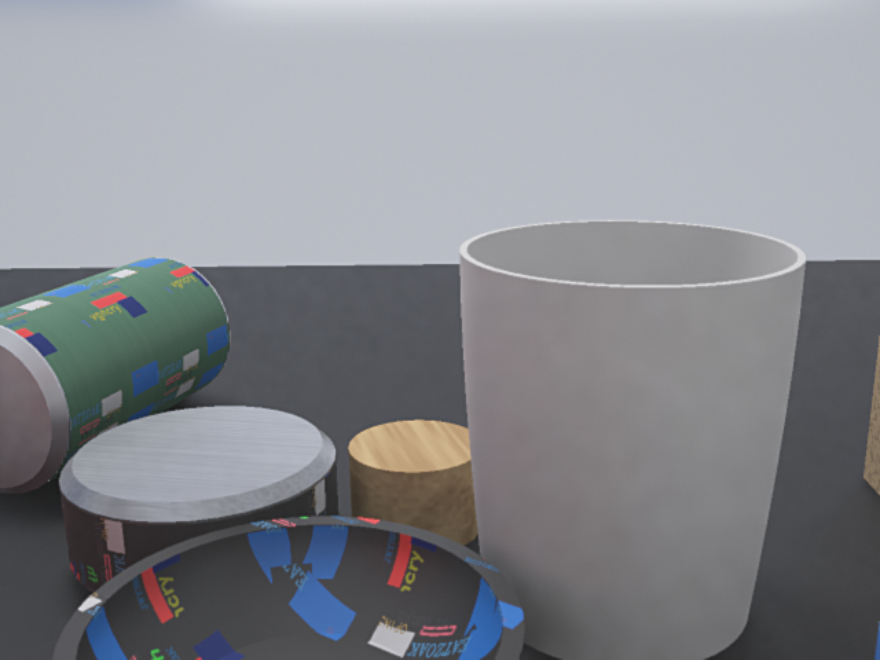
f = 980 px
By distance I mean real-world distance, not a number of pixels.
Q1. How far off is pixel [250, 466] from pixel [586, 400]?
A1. 11.5 cm

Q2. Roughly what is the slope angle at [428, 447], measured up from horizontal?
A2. 0°

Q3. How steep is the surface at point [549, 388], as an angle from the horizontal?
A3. 88°

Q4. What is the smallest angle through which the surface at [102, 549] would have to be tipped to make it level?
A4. 90°

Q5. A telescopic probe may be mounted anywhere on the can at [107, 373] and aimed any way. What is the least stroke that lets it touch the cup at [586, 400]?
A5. 15.0 cm

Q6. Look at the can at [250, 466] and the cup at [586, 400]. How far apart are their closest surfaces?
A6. 4.7 cm

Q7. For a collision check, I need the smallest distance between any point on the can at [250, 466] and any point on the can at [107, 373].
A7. 2.2 cm

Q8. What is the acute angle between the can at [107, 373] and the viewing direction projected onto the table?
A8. 18°

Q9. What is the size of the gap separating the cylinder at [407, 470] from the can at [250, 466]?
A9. 0.5 cm

